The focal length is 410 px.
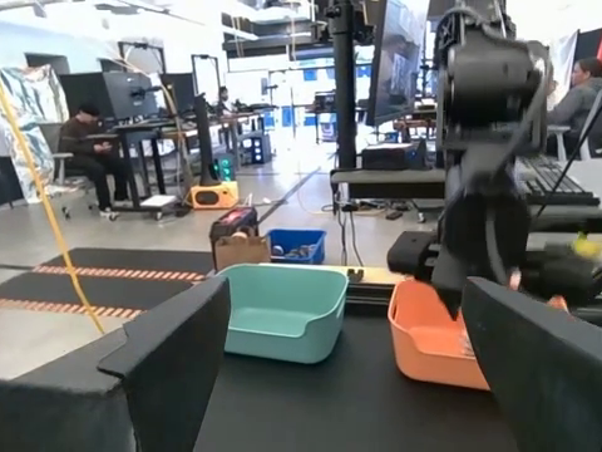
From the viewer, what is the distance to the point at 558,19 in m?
4.15

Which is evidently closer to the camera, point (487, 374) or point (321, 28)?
point (487, 374)

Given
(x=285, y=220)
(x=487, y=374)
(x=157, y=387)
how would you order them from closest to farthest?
(x=157, y=387)
(x=487, y=374)
(x=285, y=220)

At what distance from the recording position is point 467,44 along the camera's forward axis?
347mm

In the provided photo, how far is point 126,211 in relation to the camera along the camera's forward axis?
14.797ft

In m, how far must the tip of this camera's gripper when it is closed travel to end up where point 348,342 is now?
0.49

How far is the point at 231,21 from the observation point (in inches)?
205.22

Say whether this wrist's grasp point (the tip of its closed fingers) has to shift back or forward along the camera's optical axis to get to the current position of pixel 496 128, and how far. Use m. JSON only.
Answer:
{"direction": "forward", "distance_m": 0.216}

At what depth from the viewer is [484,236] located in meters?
0.30

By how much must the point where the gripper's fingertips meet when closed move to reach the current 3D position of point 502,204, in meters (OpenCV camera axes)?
(0.131, -0.036, 0.176)

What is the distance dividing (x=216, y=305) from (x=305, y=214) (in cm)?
367.4

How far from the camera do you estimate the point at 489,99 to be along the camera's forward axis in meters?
0.32

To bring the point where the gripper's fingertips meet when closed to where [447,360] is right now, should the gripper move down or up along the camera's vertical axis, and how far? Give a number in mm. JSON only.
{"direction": "down", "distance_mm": 133}

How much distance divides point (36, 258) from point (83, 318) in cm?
134.9

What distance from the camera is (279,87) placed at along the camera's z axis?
519.7cm

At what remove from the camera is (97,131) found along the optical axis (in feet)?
13.58

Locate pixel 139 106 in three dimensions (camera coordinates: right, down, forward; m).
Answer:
(-1.719, -1.278, 4.373)

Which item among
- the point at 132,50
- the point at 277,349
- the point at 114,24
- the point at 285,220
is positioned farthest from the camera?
the point at 114,24

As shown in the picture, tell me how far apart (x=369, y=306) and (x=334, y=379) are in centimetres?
17.6

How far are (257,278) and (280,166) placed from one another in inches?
185.29

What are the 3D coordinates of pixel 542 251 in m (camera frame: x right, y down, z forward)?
(0.226, 0.024, 0.374)

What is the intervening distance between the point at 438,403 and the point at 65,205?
5.51 m

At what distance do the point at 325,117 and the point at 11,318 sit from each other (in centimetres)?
382.5

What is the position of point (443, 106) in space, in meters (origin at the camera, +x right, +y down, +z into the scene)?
(0.118, -0.099, 0.333)

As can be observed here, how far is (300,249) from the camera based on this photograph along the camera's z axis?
285.3 cm

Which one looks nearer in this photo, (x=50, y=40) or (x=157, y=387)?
(x=157, y=387)

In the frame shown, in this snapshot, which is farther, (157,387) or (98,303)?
(98,303)
